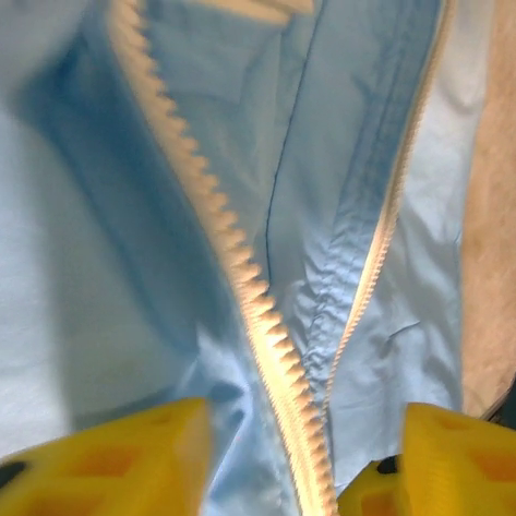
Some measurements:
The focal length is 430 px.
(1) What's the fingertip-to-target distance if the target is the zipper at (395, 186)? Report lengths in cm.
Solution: About 14.0 cm
